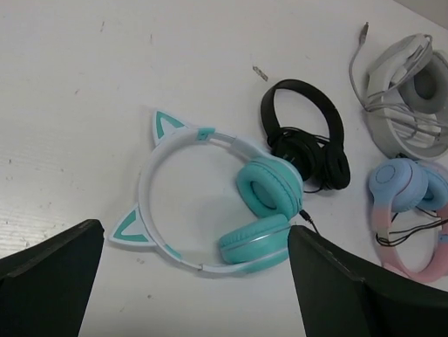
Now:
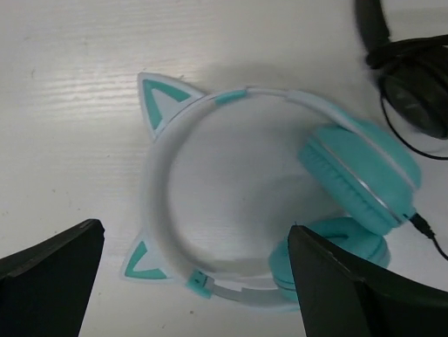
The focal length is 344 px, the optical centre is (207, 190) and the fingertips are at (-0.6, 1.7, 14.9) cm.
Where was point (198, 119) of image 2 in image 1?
[180, 145]
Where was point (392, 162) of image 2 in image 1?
[295, 175]
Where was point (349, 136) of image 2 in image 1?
[272, 160]
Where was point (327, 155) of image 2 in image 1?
[266, 167]
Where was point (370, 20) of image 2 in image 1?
[270, 117]
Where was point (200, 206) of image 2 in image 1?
[170, 204]
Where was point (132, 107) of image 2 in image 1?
[138, 130]
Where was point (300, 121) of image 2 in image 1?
[232, 165]
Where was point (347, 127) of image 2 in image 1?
[271, 159]
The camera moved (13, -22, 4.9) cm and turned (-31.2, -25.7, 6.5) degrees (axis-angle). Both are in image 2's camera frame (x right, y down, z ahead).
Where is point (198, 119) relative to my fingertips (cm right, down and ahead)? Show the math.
In image 1: (180, 145)
Lens distortion: small
Corrected for the turn = (180, 145) rotated by (31.2, 25.7, -6.5) degrees = (339, -108)
Shift in y = -108 - 119 = -227 px
Pixels from centre = -108 - 190 = -298 px
Depth = (focal length × move down - pixels from centre × move ahead) / shift = (344 × (-22) - (-298) × 4.9) / (-227) = (-7568 - (-1460.2)) / (-227) = -6107.8 / (-227) = 26.9 cm
Right of the camera = (x - centre x) × depth / focal length = (198 - 207) × 26.9 / 344 = -0.7 cm
Down from the camera = (y - centre y) × depth / focal length = (119 - 190) × 26.9 / 344 = -5.6 cm
Offset = (right, down, depth) - fingertips = (-0.7, -5.6, 26.9) - (-0.6, 1.7, 14.9) = (-0.1, -7.3, 12.0) cm
Is that point where the fingertips would close? no
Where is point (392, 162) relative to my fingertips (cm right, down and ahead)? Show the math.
In image 1: (295, 175)
Lens distortion: small
Corrected for the turn = (295, 175) rotated by (31.2, 25.7, -6.5) degrees = (537, -115)
Shift in y = -115 - 162 = -277 px
Pixels from centre = -115 - 190 = -305 px
Depth = (focal length × move down - pixels from centre × move ahead) / shift = (344 × (-22) - (-305) × 4.9) / (-277) = (-7568 - (-1494.5)) / (-277) = -6073.5 / (-277) = 21.9 cm
Right of the camera = (x - centre x) × depth / focal length = (392 - 207) × 21.9 / 344 = 11.8 cm
Down from the camera = (y - centre y) × depth / focal length = (162 - 190) × 21.9 / 344 = -1.8 cm
Offset = (right, down, depth) - fingertips = (11.8, -1.8, 21.9) - (-0.6, 1.7, 14.9) = (12.4, -3.5, 7.0) cm
Is that point where the fingertips would close? no
